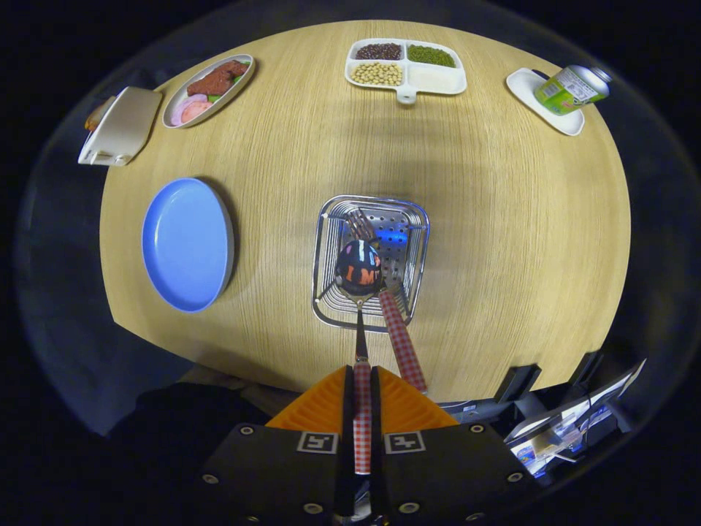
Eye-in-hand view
In the actual world, the round wooden table at 511,219 is how far from the blue plate at 187,242? (Unit: cm) Format: JSON
Answer: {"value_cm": 43.3}
Looking at this photo, what's the depth of the blue plate at 187,242? (Unit: cm) Format: JSON
Answer: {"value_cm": 29.5}
Looking from the camera, how much further away is the round wooden table at 511,219 than the spoon at 358,272? (Unit: cm) Format: JSON
Answer: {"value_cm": 4.3}
Find the distance between the point at 412,408 and the camera. (Unit: cm) Format: JSON
Answer: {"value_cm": 8.7}
Camera-to-point at 228,120 range? (Unit: cm) Format: JSON
Answer: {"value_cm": 26.4}
